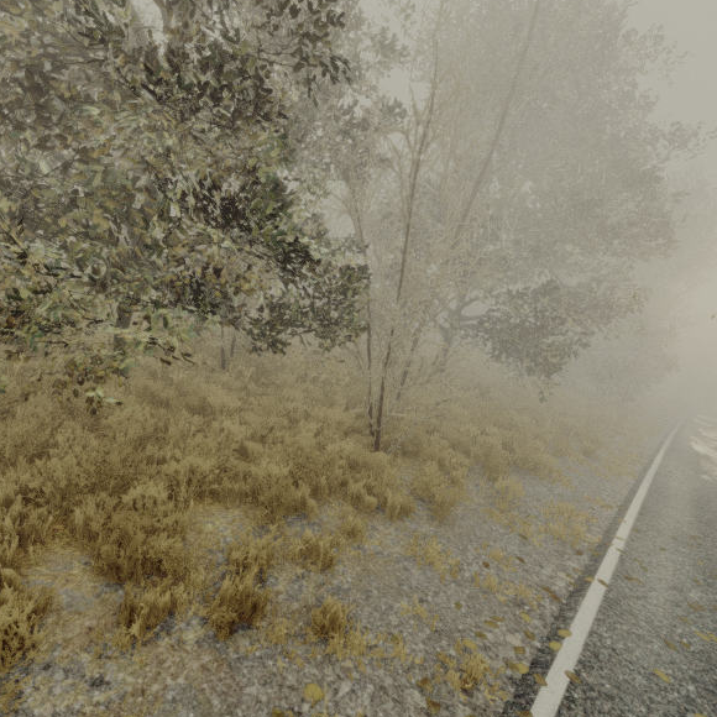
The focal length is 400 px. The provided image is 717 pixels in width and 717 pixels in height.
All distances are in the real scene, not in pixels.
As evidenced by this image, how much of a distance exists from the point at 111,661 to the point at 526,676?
12.2 feet

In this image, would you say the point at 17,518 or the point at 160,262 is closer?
the point at 17,518

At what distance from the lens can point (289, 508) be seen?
18.0 ft

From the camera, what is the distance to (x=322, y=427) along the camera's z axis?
856 centimetres

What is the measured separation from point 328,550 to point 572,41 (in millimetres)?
17335

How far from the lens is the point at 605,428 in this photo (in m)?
19.0

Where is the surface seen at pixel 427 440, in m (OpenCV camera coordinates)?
(1.53, 1.85, 8.93)

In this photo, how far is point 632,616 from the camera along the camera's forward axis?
5.15 meters

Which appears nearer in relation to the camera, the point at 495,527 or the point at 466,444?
the point at 495,527

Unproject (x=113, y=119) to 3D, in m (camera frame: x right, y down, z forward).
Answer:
(-2.71, -2.63, 4.30)

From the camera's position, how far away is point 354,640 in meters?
3.69

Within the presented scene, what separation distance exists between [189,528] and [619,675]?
489cm

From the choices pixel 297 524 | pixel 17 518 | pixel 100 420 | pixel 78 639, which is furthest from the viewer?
pixel 100 420

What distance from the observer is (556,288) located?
46.3 ft

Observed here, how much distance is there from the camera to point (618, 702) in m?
3.77

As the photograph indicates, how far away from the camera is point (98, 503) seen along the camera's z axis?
14.8 ft

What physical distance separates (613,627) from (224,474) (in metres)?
5.59

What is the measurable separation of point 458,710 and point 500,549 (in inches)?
106

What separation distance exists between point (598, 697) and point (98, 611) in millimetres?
4611

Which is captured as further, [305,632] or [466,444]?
[466,444]

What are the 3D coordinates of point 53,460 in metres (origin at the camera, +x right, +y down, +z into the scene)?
(-3.45, 1.15, 4.40)

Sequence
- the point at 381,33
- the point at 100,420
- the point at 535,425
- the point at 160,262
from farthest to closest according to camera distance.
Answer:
the point at 535,425 → the point at 381,33 → the point at 100,420 → the point at 160,262

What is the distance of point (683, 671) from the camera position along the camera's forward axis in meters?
4.39
